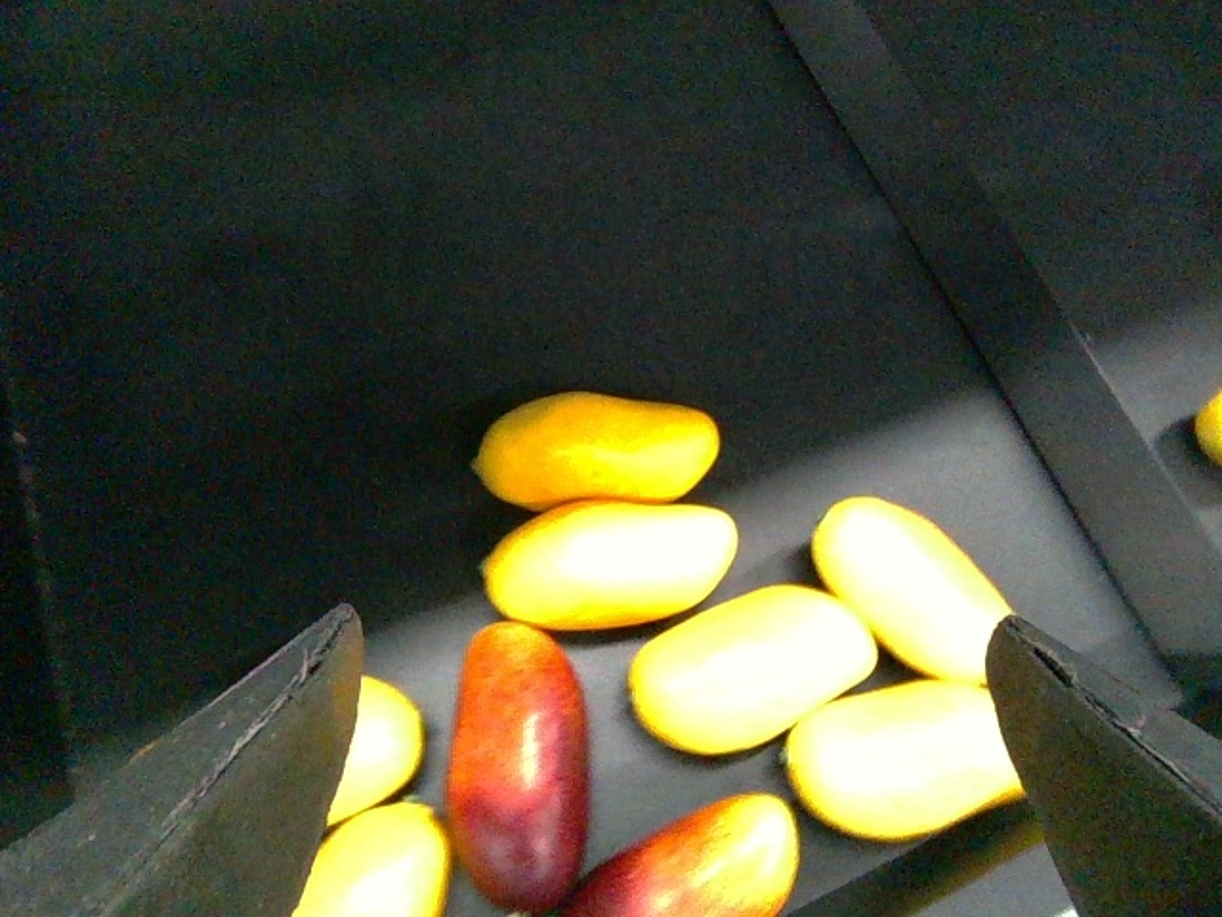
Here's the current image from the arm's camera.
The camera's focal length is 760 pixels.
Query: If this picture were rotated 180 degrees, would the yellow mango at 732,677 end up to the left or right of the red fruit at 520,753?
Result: left
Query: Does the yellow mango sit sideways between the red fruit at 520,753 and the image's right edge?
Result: yes
